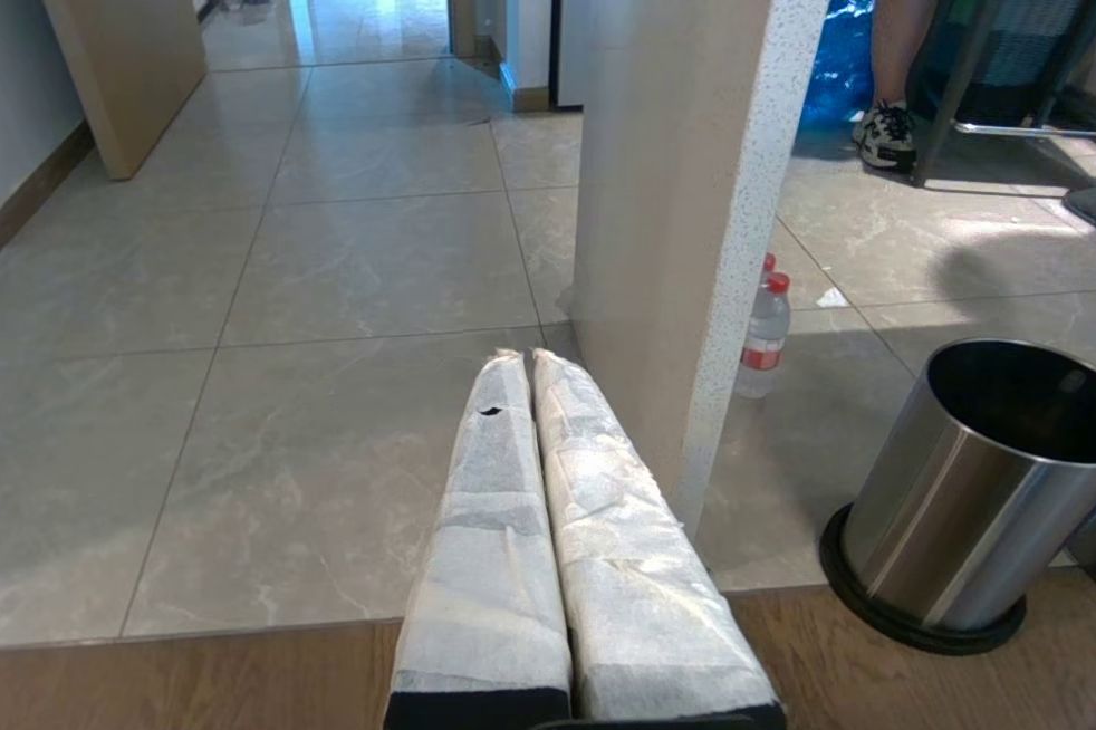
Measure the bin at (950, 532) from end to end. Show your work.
True span ≈ 36.5 cm
Edge pixels: (884, 632), (1068, 356)
Span in pixels = sqrt((1068 - 884)^2 + (632 - 356)^2) = 332 px
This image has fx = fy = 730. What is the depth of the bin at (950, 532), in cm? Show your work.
Depth = focal length * true span / span in pixels = 730 * 36.5 / 332 = 80.3 cm
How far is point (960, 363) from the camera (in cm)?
81.3
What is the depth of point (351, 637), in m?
0.891
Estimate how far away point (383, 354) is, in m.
1.332
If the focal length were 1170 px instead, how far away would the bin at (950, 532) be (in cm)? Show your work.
Depth = focal length * true span / span in pixels = 1170 * 36.5 / 332 = 128.6 cm
